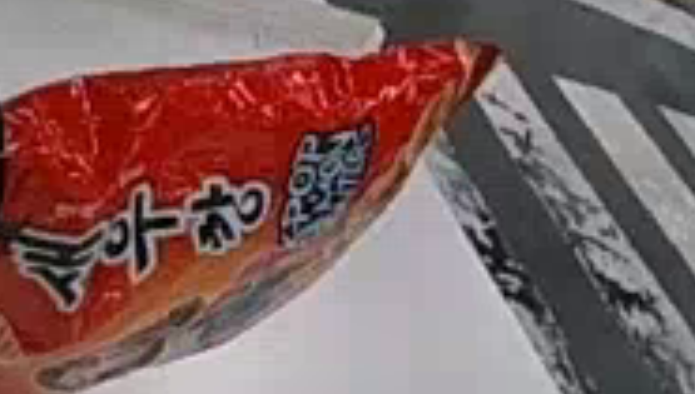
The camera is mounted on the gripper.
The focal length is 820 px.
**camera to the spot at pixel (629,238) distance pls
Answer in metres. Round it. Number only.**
2.9

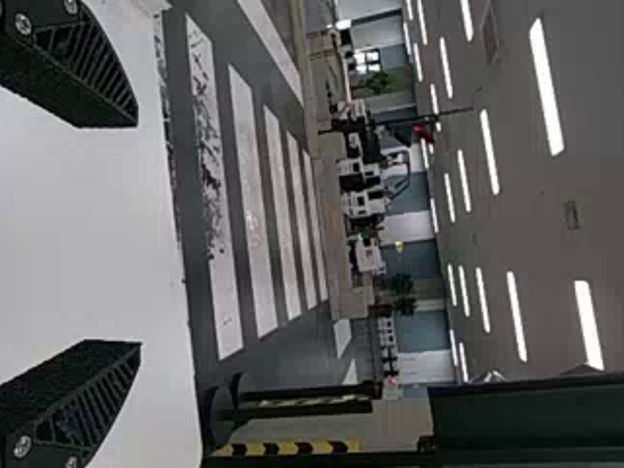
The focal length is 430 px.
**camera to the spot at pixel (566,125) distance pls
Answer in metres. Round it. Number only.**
3.7

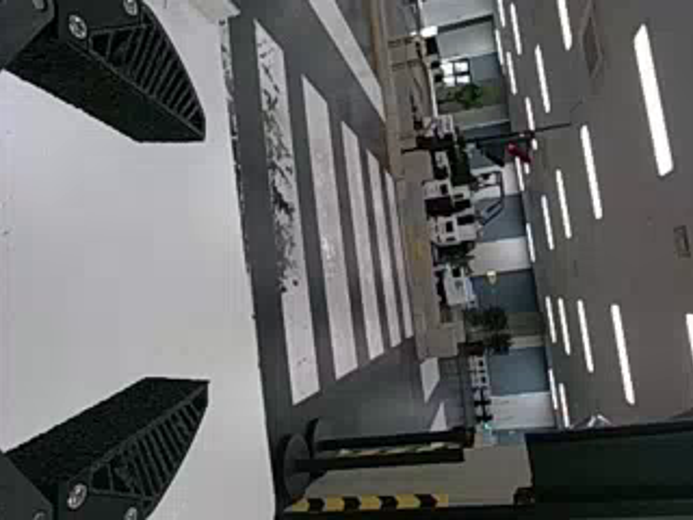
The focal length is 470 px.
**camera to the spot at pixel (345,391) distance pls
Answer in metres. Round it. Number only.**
3.4

